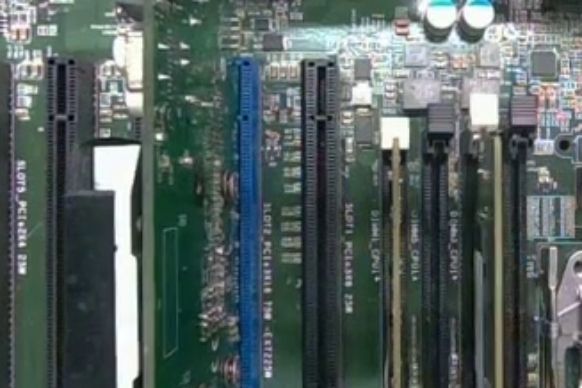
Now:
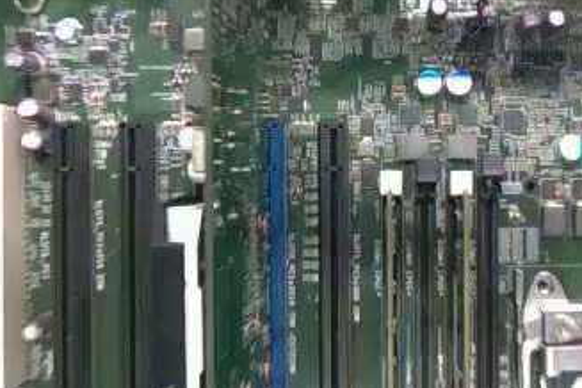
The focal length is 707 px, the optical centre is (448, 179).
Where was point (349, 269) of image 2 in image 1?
[340, 247]
